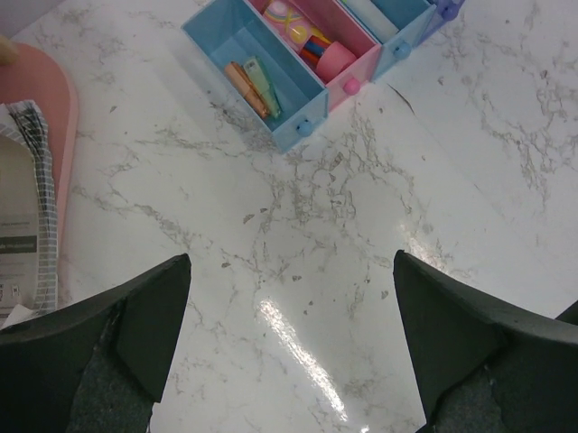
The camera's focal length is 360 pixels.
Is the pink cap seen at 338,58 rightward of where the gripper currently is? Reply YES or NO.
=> YES.
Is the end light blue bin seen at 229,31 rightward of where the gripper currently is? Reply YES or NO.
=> NO.
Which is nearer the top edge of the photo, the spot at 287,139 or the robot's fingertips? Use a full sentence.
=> The spot at 287,139 is nearer the top of the photo than the robot's fingertips.
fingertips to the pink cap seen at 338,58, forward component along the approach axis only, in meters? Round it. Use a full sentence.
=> Along the tool axis, the pink cap seen at 338,58 sits beyond the tool tip by 0.32 m.
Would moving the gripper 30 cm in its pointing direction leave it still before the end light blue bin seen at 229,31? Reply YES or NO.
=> YES.
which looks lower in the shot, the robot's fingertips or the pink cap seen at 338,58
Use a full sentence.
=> The robot's fingertips are lower in the shot.
